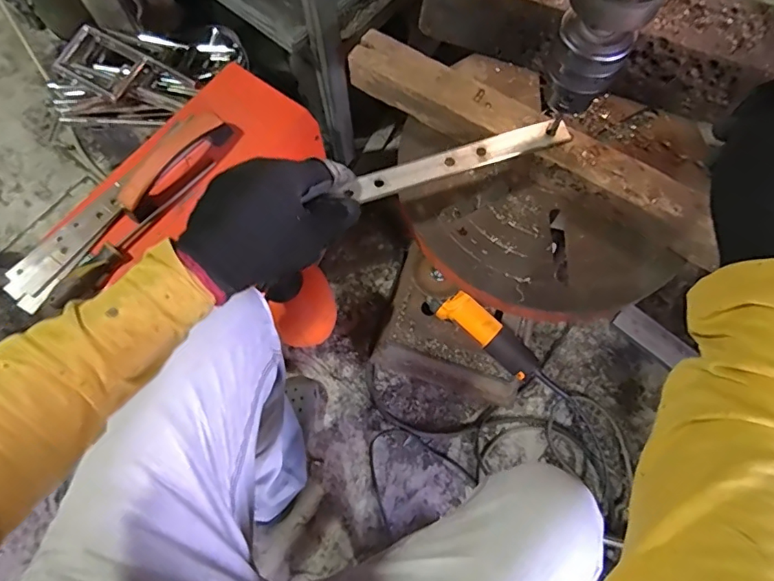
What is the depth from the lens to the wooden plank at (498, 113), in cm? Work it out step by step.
Opposite edges: (353, 50), (713, 236)
Actual span across the line of sight ≈ 39.4 cm
Span in the image = √((713 - 353)² + (236 - 50)²) = 405 px
Focal length ≈ 500 px
Distance = focal length × actual span / span in the image = 500 × 39.4 / 405 = 48.6 cm
